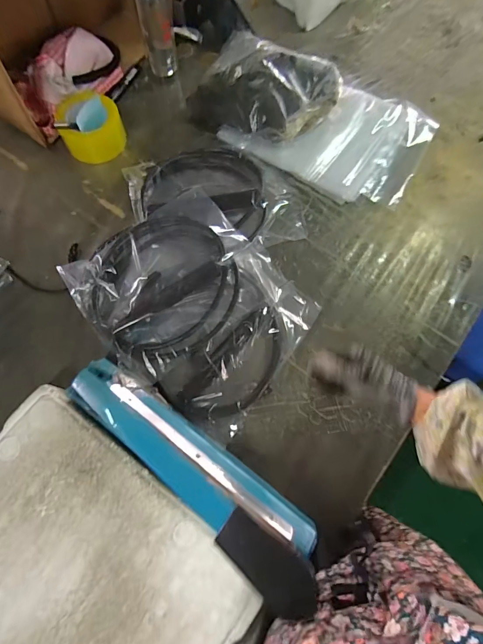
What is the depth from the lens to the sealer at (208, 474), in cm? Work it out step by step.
Edge pixels: (90, 362), (316, 603)
Actual size across the line of sight ≈ 42.7 cm
Apparent size = sqrt((316 - 90)^2 + (603 - 362)^2) = 330 px
Focal length ≈ 350 px
Depth = focal length * actual size / apparent size = 350 * 42.7 / 330 = 45.3 cm
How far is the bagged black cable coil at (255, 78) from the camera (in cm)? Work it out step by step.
Edge pixels: (189, 96), (339, 96)
Actual size across the line of sight ≈ 30.4 cm
Apparent size = 339 - 189 = 150 px
Depth = focal length * actual size / apparent size = 350 * 30.4 / 150 = 70.9 cm
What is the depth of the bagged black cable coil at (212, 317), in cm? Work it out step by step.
Edge pixels: (57, 267), (246, 410)
Actual size across the line of sight ≈ 39.4 cm
Apparent size = sqrt((246 - 57)^2 + (410 - 267)^2) = 237 px
Depth = focal length * actual size / apparent size = 350 * 39.4 / 237 = 58.2 cm
